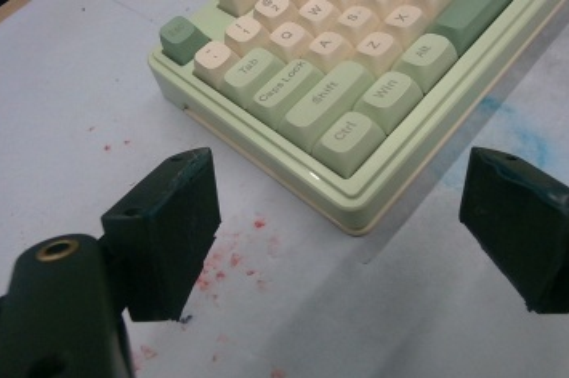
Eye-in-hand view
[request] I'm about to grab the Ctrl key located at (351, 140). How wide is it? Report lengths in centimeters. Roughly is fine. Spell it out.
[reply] two centimetres
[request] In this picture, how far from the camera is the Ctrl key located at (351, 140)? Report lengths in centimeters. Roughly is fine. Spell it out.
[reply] twelve centimetres
